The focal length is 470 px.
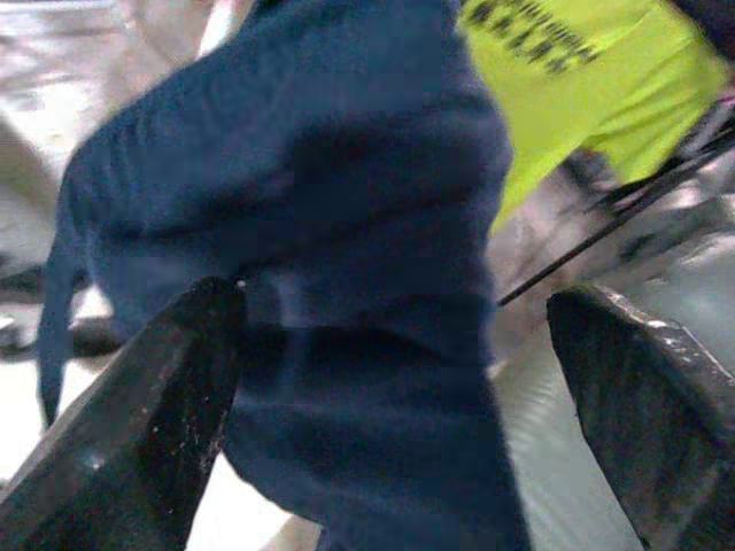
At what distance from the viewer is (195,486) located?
0.240ft

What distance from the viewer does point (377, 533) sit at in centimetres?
9.9

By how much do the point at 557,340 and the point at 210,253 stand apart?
0.08m

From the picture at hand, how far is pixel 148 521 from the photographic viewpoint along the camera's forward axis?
0.199 ft

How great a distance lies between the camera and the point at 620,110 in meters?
0.54

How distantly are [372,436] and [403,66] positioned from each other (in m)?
0.07

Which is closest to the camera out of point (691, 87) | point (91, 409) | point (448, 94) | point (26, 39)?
point (91, 409)

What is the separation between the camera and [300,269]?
0.328ft

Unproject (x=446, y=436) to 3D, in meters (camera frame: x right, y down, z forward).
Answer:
(0.015, 0.032, 0.090)

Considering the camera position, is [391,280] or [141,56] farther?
[141,56]

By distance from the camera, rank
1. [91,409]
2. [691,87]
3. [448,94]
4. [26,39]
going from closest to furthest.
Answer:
[91,409] → [448,94] → [691,87] → [26,39]

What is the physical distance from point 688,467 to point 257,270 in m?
0.08

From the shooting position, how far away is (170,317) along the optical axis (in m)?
0.07

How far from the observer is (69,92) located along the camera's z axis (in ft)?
3.16

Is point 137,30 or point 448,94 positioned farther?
point 137,30

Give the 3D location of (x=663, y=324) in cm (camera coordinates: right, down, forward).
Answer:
(4.7, 0.8, 7.4)

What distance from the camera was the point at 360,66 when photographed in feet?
0.26

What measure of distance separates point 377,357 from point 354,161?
0.04 metres

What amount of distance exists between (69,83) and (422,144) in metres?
1.16

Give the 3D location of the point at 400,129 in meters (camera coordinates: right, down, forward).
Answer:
(0.006, -0.026, 0.083)

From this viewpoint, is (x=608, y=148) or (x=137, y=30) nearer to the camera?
(x=608, y=148)

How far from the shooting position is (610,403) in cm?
8.0

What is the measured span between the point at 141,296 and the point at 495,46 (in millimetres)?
480
